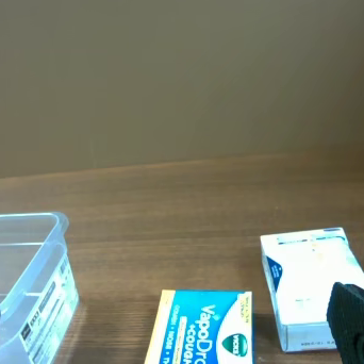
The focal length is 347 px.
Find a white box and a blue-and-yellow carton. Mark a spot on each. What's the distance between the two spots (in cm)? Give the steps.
White box: pixel (311, 289), depth: about 27.3 cm
Blue-and-yellow carton: pixel (201, 329), depth: about 26.9 cm
Gap across the image: about 9.2 cm
Depth gap = 27.3 - 26.9 = 0.4 cm
Total distance = sqrt(gap across the image^2 + depth gap^2) = sqrt(9.2^2 + 0.4^2) = 9.2 cm
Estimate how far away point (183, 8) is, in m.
0.52
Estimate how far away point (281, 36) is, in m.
0.53
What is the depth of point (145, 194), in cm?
54.3
